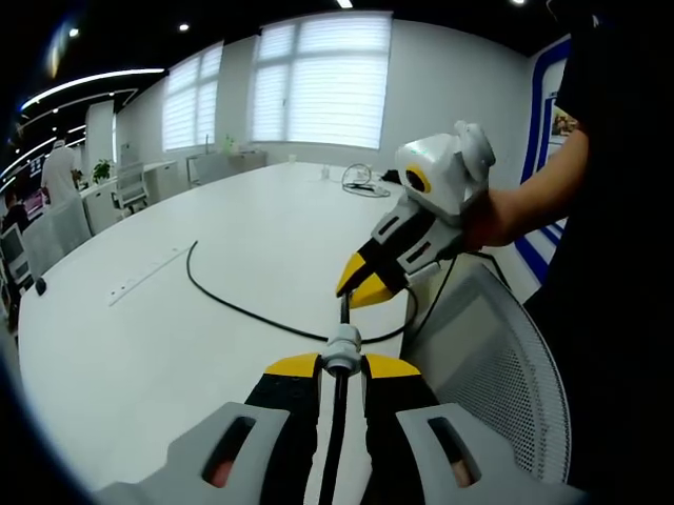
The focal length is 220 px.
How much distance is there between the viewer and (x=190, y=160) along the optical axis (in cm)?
262.6

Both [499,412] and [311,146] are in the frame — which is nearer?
[499,412]

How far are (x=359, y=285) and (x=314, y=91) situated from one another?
2826mm

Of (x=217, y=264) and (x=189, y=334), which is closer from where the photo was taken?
(x=189, y=334)

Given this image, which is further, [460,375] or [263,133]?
[263,133]

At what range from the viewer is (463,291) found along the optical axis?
291 millimetres

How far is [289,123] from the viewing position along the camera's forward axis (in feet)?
8.044

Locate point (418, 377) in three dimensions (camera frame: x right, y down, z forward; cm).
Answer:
(3.2, 5.0, 7.8)

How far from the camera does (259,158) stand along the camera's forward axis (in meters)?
2.652

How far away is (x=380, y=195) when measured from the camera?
1.171m

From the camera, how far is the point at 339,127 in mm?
2313

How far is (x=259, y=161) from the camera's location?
2680 mm

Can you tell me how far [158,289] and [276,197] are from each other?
71.3cm

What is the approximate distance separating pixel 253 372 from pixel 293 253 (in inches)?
13.66

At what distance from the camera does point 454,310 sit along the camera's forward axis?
30.2cm

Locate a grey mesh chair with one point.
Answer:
[484,348]

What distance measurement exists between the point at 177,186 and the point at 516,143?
480.4 cm

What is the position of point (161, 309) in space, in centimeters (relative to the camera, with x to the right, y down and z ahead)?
(-35.8, 11.0, 32.9)

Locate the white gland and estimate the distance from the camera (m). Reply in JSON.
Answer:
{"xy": [342, 343], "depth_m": 0.121}
